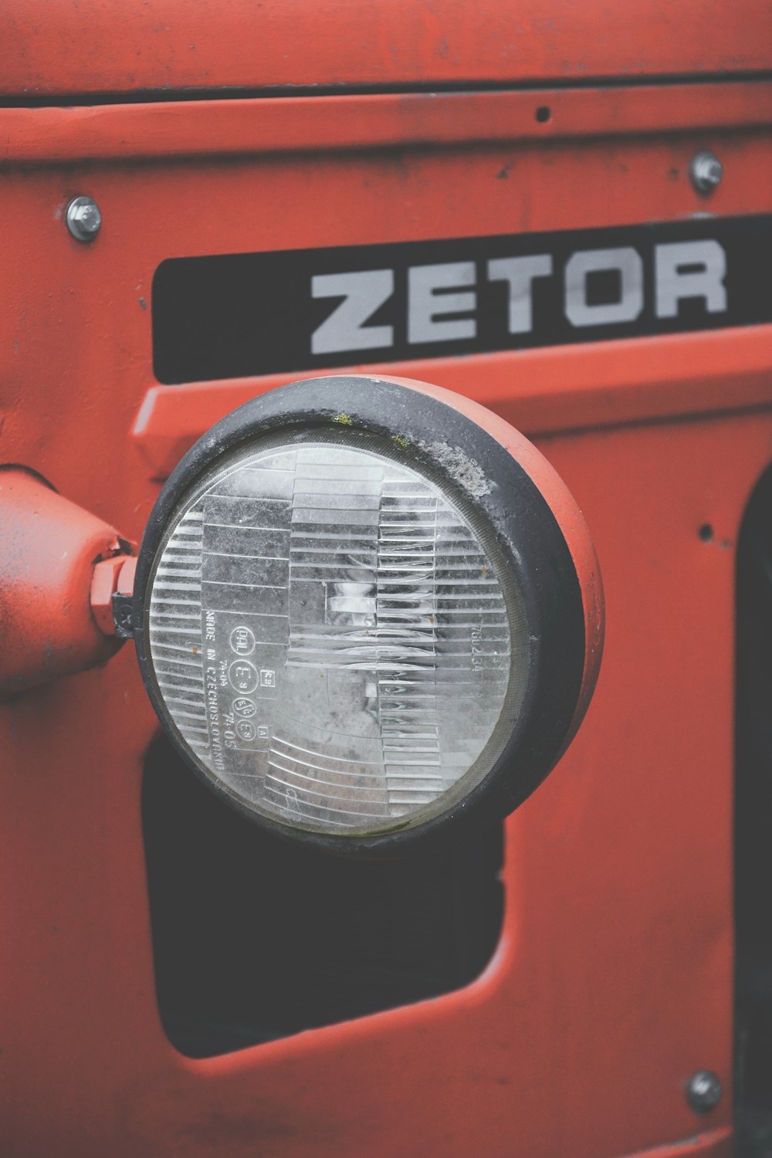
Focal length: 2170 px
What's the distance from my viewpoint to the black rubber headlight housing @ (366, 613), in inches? Somewhere near 31 inches.
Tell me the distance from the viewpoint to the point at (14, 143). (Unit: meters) The camera is 0.89 meters from the point at (14, 143).
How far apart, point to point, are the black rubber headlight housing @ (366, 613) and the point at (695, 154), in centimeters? Approximately 38 centimeters.
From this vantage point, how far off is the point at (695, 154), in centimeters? Roughly 106 centimeters.
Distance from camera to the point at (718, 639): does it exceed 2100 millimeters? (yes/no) No
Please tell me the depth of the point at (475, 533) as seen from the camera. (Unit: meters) I'd estimate 0.79 meters.
